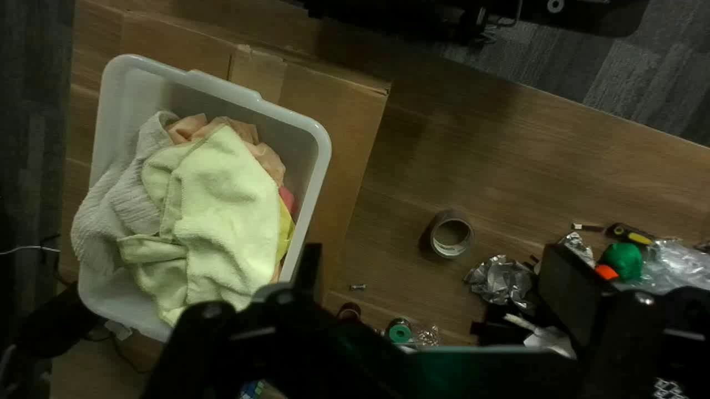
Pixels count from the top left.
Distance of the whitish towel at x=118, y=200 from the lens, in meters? 0.486
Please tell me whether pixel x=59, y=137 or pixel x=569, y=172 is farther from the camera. pixel x=59, y=137
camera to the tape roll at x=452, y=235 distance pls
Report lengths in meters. 0.837
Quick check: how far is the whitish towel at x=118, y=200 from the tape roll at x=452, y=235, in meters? 0.599
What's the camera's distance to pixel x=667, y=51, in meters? 1.344
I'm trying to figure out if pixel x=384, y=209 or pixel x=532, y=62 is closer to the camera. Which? pixel x=384, y=209
